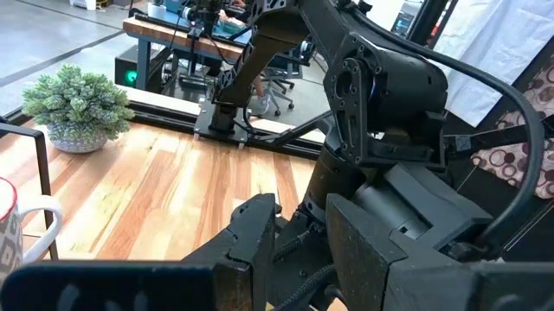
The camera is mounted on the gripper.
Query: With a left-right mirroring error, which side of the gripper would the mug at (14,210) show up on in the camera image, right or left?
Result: right
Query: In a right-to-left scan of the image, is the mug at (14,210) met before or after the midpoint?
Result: after
